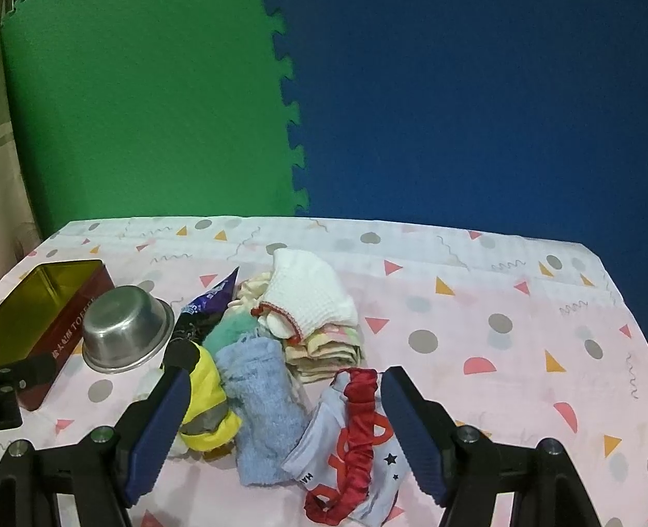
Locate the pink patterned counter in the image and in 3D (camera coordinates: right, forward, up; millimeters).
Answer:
(496,338), at (189, 302, -76)

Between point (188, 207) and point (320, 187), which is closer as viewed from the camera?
point (320, 187)

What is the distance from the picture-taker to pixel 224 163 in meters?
0.515

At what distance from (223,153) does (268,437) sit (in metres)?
0.460

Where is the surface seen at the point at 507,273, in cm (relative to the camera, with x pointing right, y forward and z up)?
(26.2, 39.7, -1.0)

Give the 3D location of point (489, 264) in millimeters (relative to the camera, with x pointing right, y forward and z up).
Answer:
(239, 414, 2)

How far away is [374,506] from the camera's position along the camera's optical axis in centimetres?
16.0

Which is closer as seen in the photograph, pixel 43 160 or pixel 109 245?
pixel 109 245

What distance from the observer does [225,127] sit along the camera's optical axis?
47.9 centimetres

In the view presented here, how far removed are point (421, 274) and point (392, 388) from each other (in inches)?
12.14

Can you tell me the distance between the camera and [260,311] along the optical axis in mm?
283

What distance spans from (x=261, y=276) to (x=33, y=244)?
2.567 ft

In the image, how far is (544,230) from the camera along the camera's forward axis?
455mm

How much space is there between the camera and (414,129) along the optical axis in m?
0.428

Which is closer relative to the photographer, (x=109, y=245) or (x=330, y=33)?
(x=330, y=33)

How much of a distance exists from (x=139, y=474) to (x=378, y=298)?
32.6cm

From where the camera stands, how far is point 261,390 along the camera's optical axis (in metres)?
0.200

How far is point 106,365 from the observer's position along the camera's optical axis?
0.896ft
